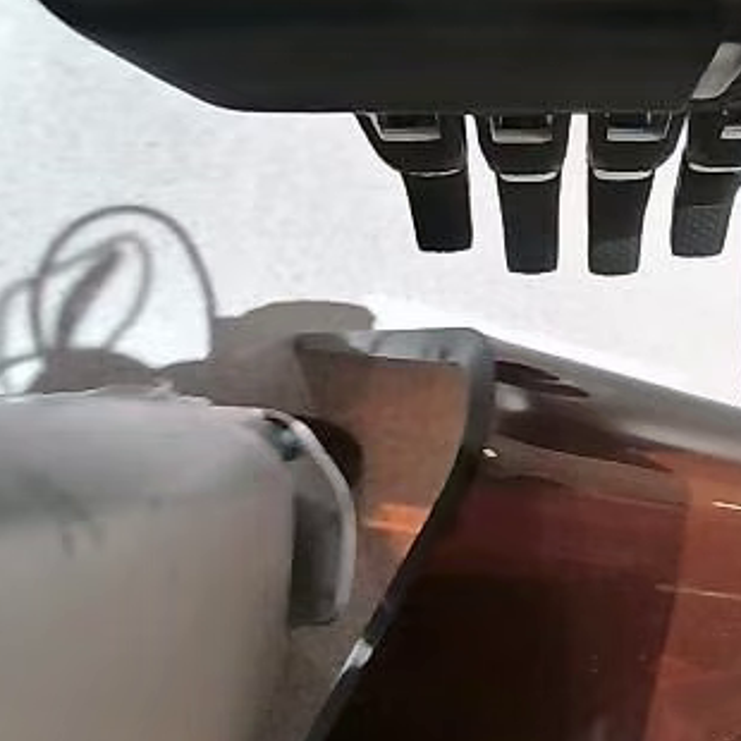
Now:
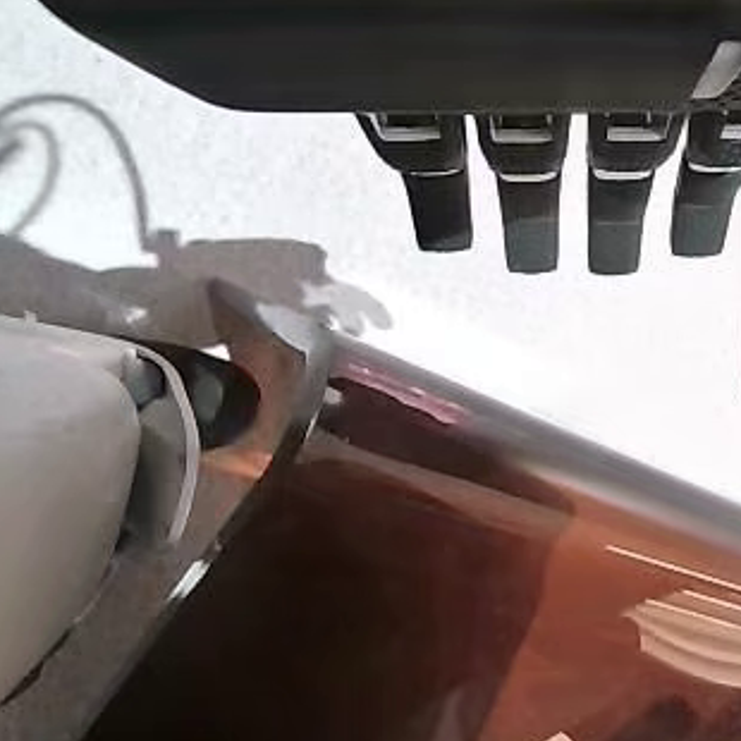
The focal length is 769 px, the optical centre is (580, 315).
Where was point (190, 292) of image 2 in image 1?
[277, 354]
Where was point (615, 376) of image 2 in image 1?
[703, 367]
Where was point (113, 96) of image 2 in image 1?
[171, 177]
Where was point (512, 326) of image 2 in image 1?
[592, 334]
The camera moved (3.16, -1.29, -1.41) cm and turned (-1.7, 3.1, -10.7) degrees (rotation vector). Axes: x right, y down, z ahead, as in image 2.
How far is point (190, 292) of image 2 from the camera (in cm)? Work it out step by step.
In image 1: (277, 354)
Lens distortion: small
Without the rotation = (277, 354) rotated by (1.7, -3.1, 10.7) degrees = (228, 270)
Shift in x = 228 − 190 = 38 px
Pixels from centre = 228 − 580 = -352 px
Depth = (focal length × move right − pixels from centre × move ahead) ÷ shift = (769 × 3.16 − (-352) × (-1.41)) ÷ 38 = (2430.04 − 496.32) ÷ 38 = 1933.72 ÷ 38 = 50.9 cm
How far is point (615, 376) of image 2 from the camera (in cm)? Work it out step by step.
In image 1: (703, 367)
Lens distortion: small
Without the rotation = (703, 367) rotated by (1.7, -3.1, 10.7) degrees = (651, 362)
Shift in x = 651 − 615 = 36 px
Pixels from centre = 651 − 580 = 71 px
Depth = (focal length × move right − pixels from centre × move ahead) ÷ shift = (769 × 3.16 − 71 × (-1.41)) ÷ 36 = (2430.04 − (-100.11)) ÷ 36 = 2530.15 ÷ 36 = 70.3 cm
